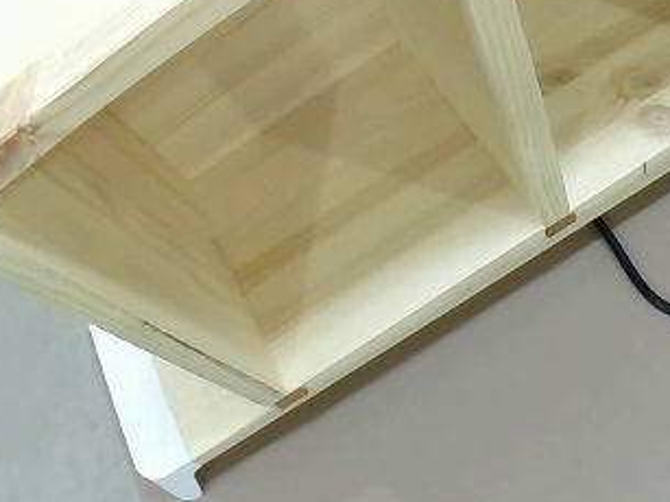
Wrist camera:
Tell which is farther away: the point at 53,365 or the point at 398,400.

The point at 53,365.

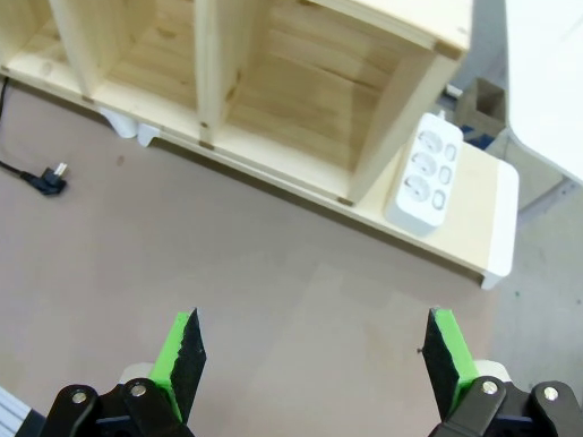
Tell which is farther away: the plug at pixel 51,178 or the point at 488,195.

The point at 488,195.

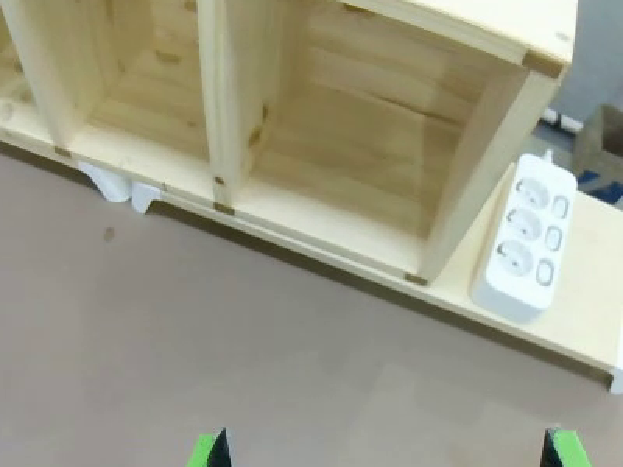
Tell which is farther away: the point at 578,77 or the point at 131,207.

The point at 578,77.

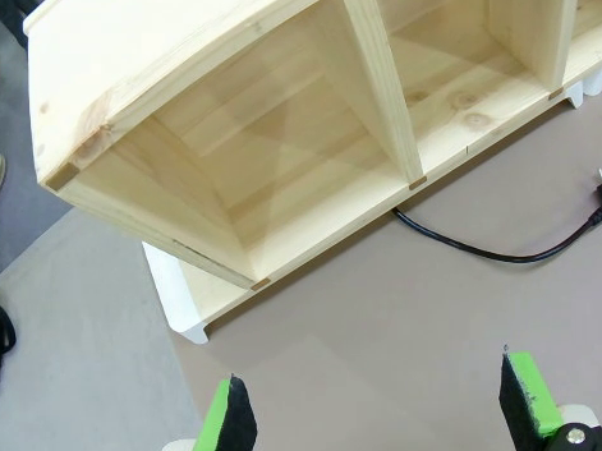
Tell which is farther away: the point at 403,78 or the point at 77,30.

The point at 403,78.

